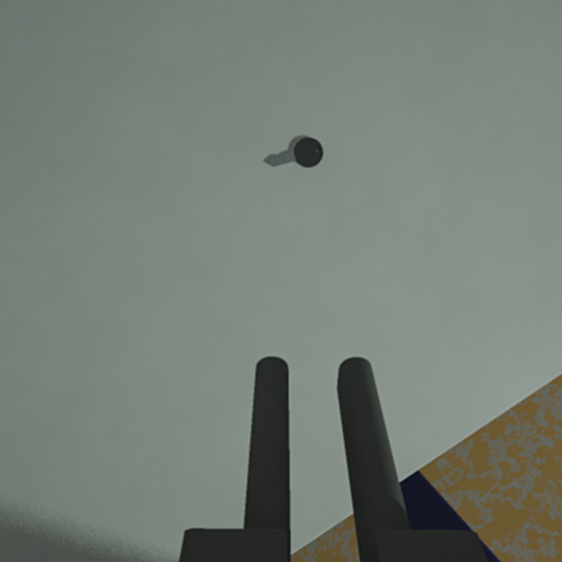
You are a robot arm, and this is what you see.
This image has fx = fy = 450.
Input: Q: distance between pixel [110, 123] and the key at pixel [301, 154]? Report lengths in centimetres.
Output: 14.8 centimetres.
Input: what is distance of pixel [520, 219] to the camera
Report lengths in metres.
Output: 0.364 metres.
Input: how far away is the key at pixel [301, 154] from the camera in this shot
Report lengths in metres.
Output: 0.349 metres.
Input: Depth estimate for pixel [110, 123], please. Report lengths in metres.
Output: 0.342 metres.
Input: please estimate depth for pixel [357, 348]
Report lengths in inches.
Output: 13.9 inches.
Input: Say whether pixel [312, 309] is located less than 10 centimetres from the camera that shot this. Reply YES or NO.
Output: NO.
